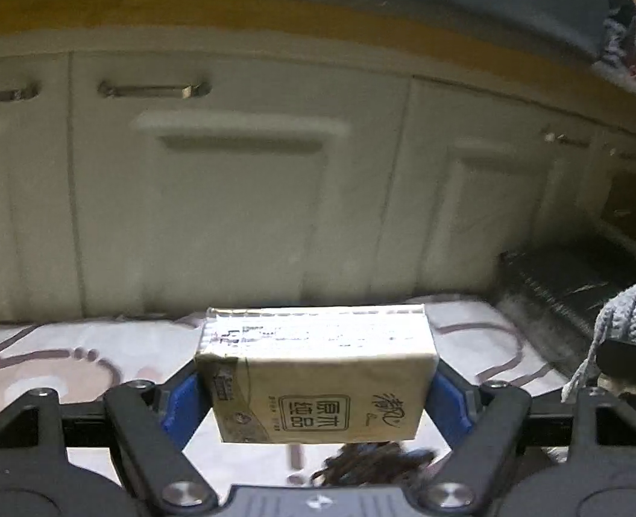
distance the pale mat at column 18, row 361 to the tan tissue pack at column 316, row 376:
0.402 metres
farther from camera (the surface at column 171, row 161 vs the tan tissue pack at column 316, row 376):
the surface at column 171, row 161
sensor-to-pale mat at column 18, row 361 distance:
0.377 metres
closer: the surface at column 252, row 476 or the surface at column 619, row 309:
the surface at column 619, row 309
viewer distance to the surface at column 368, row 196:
0.513 metres
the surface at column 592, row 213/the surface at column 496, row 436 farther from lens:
the surface at column 592, row 213
